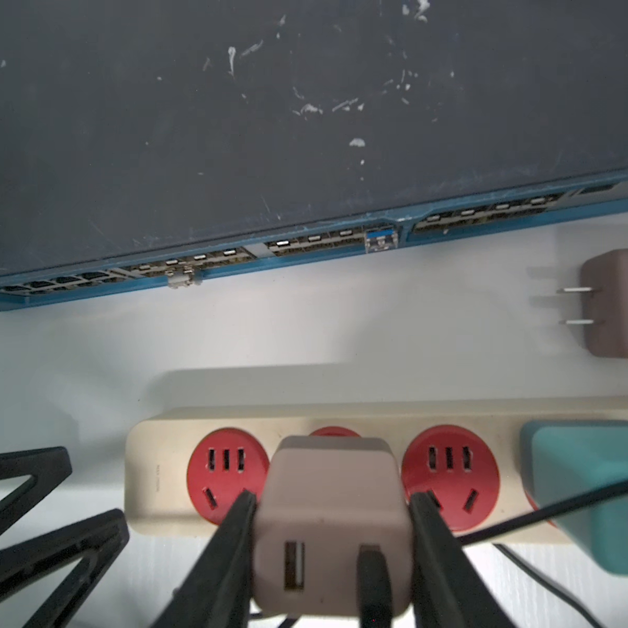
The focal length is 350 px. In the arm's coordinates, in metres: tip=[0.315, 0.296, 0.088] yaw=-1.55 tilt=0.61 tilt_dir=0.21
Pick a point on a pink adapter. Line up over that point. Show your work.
Pink adapter: pixel (326, 543)
Going straight down, the gripper lands at: (332, 510)
Gap right in the image ~ 0.000 m
Gap up in the image ~ -0.003 m
Image right, in the arm's axes = (cos(yaw), sin(yaw)) = (cos(-1.55), sin(-1.55)) = (0.021, -1.000)
Image up, in the arm's axes = (-sin(yaw), cos(yaw)) = (1.000, 0.021)
Move = gap right * image right + gap up * image up = 0.000 * (0.021, -1.000) + (-0.003) * (1.000, 0.021) = (-0.003, 0.000) m
New position = tip + move = (0.315, 0.296) + (-0.003, 0.000) = (0.312, 0.296) m
Distance to move = sqrt((-0.003)**2 + 0.000**2) = 0.003 m
Lined up to begin with (within 0.02 m)? 0.003 < 0.02, so yes
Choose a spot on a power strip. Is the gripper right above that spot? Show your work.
Power strip: pixel (380, 419)
Going straight down, the gripper lands at: (332, 510)
Gap right in the image ~ 0.013 m
Gap up in the image ~ 0.016 m
Image right, in the arm's axes = (cos(yaw), sin(yaw)) = (cos(-1.55), sin(-1.55)) = (0.021, -1.000)
Image up, in the arm's axes = (-sin(yaw), cos(yaw)) = (1.000, 0.021)
Move = gap right * image right + gap up * image up = 0.013 * (0.021, -1.000) + 0.016 * (1.000, 0.021) = (0.016, -0.013) m
New position = tip + move = (0.315, 0.296) + (0.016, -0.013) = (0.331, 0.283) m
Distance to move = sqrt(0.016**2 + (-0.013)**2) = 0.021 m
Lined up (within 0.02 m)? 0.021 >= 0.02, so no
